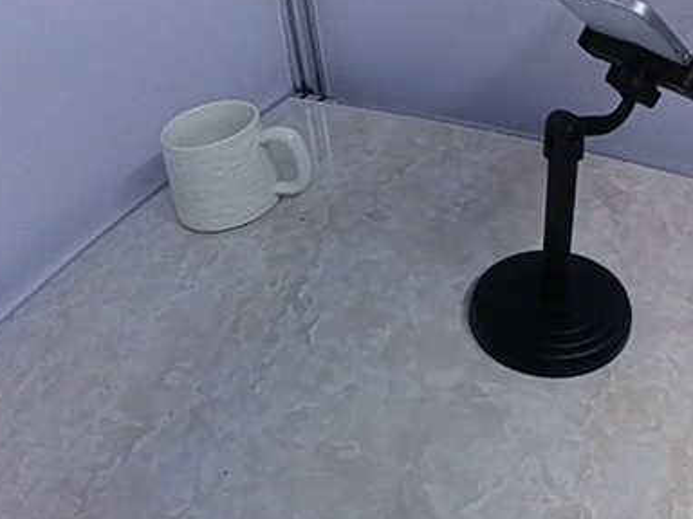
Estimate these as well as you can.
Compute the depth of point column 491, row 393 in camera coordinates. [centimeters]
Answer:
The z-distance from the camera to point column 491, row 393 is 38.0 centimeters.
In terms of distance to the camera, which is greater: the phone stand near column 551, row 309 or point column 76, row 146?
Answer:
Checking the phone stand near column 551, row 309 against point column 76, row 146, the farther from the camera turns out to be point column 76, row 146.
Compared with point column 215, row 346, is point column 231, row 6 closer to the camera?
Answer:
no
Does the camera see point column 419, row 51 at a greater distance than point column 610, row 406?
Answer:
yes
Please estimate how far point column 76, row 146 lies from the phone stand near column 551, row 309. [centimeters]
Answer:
A straight line from point column 76, row 146 to the phone stand near column 551, row 309 would be 45.5 centimeters long.
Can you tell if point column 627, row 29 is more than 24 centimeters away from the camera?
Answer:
yes
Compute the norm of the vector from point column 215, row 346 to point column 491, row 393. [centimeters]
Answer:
Point column 491, row 393 lies at a distance from point column 215, row 346 of about 19.7 centimeters.
